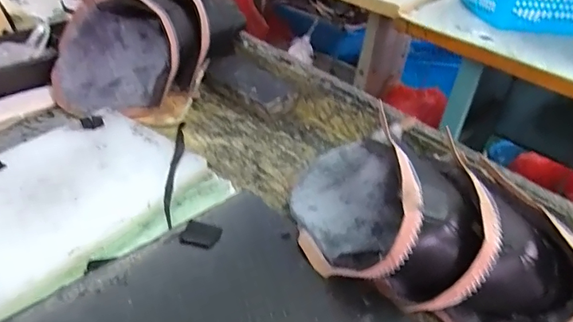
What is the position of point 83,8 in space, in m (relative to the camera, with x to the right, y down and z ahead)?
(-0.326, -0.245, 0.711)

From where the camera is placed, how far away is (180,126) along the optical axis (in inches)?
27.07

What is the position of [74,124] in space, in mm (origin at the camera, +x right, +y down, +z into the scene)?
(-305, -52, 634)

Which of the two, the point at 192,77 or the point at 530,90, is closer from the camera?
the point at 192,77

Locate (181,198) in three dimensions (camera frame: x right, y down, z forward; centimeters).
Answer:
(-13.2, 4.8, 55.6)

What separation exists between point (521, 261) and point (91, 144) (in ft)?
1.73

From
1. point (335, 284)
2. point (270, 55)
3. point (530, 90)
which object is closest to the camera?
point (335, 284)

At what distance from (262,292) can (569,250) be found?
0.29m

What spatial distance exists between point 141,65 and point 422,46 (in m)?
1.64

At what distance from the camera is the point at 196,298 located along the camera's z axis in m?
0.41

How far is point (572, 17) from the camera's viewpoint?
1.34m

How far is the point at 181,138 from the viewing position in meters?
0.64

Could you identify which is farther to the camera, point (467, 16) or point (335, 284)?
point (467, 16)

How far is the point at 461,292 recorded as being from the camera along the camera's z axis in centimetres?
39.1

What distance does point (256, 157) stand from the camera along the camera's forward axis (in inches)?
25.46

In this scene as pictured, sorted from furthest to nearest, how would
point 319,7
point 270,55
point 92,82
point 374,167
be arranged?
point 319,7 > point 270,55 > point 92,82 > point 374,167

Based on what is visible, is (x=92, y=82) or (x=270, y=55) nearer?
(x=92, y=82)

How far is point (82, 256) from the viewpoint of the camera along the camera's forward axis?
45.8 centimetres

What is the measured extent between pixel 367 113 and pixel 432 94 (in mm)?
1124

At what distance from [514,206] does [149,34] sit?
60.6cm

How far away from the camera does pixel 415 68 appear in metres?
2.15

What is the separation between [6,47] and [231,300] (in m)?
0.63

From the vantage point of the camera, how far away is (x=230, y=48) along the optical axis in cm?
83.1
